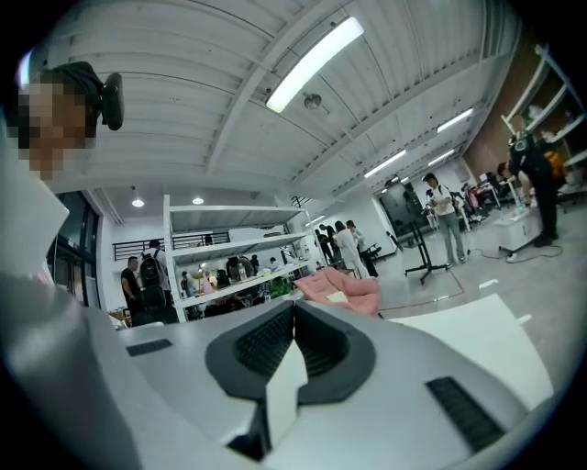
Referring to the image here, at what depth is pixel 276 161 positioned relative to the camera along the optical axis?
240.4 centimetres

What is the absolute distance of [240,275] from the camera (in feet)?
4.873

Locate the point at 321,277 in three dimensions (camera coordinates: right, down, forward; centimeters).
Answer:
(33.3, 56.1, 165.9)

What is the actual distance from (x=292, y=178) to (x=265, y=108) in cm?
181.1

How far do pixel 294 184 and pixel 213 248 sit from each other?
2.542m

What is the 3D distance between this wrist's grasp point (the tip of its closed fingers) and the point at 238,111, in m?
1.801

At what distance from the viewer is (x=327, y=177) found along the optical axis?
11.744ft

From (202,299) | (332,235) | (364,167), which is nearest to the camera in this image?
(202,299)

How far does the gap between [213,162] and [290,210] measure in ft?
4.423

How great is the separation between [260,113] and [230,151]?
2.413 ft

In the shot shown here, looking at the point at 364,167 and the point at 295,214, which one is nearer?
the point at 295,214

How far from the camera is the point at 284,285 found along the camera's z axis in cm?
159.8

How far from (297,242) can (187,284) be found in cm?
183.7

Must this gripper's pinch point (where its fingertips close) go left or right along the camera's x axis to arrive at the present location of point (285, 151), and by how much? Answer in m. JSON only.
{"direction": "left", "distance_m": 0.154}

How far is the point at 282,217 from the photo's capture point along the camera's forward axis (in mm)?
2331

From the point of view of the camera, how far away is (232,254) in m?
1.785

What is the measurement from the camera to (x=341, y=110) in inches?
65.22

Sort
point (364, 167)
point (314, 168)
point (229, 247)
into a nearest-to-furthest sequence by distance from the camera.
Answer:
1. point (229, 247)
2. point (314, 168)
3. point (364, 167)

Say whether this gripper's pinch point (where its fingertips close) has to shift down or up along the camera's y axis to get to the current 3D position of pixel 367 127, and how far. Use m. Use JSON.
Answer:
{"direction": "up", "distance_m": 1.892}

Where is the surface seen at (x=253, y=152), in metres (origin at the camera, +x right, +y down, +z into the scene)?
(-0.673, -1.308, 2.026)

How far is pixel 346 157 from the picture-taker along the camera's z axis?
290.1cm

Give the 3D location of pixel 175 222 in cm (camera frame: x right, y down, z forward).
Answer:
(-130.5, -11.2, 123.5)

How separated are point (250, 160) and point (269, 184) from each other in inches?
30.22

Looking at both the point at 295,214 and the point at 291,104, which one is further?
the point at 295,214

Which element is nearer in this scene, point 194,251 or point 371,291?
point 194,251

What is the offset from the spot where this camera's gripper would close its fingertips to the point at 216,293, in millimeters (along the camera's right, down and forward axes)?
(-652, 459, 917)

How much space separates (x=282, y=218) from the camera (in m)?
2.360
